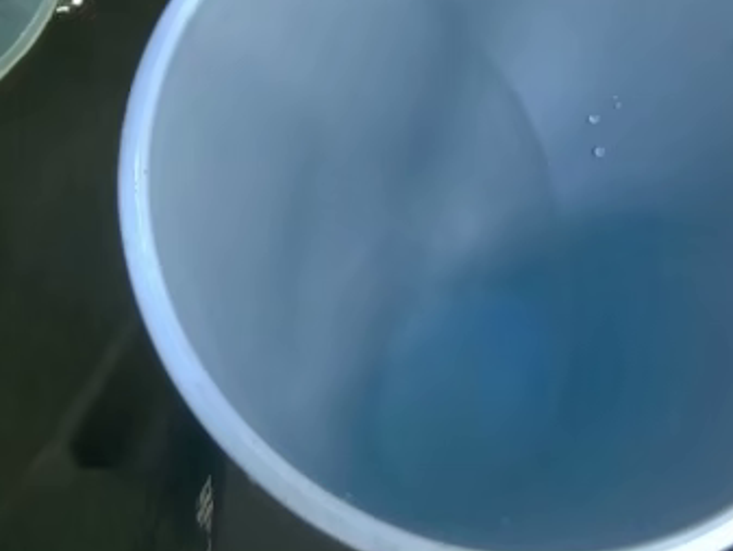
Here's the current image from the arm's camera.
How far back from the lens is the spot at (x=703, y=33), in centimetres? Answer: I'd estimate 9.4 cm.
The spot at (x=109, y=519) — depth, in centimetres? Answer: It's roughly 7.1 cm from the lens.
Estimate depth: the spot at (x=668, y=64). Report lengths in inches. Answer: Roughly 3.9 in from the viewpoint.
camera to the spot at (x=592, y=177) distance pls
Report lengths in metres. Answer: It's about 0.119 m away.
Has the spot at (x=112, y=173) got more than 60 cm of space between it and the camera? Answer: No.
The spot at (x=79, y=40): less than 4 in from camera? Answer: No.
